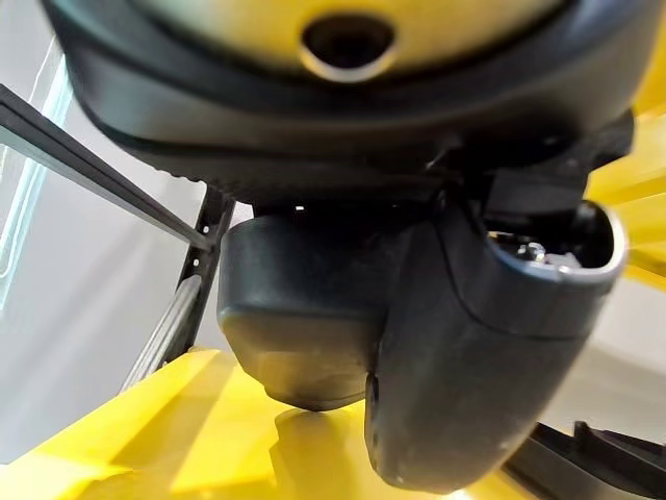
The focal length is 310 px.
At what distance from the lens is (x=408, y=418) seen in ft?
0.266

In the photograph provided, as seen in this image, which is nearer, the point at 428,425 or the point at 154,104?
the point at 154,104

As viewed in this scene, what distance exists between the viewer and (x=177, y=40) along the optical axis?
0.045 m

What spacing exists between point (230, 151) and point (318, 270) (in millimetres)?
38

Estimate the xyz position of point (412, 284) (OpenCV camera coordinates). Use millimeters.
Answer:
(16, 5, 73)

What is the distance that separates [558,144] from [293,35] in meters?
0.047

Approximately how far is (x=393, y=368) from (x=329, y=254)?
3.4 cm

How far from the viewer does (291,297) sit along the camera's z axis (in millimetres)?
85

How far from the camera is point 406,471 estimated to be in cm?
9.0

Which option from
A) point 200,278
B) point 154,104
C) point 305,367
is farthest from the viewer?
point 200,278

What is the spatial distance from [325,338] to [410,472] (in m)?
0.045

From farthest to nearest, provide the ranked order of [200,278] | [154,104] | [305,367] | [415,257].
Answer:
[200,278], [305,367], [415,257], [154,104]

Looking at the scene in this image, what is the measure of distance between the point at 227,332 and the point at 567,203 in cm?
8.8

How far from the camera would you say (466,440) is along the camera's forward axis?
0.249ft

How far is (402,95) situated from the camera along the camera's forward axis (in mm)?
49

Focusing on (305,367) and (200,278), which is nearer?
(305,367)

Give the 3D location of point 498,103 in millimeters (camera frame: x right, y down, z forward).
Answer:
(24, -25, 49)

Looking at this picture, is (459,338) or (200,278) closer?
(459,338)

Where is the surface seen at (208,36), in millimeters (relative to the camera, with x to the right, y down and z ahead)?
(-19, -33, 45)

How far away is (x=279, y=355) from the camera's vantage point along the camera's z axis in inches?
3.75

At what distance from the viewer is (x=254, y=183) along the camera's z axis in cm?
7.2

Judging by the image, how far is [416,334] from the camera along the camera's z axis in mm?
72
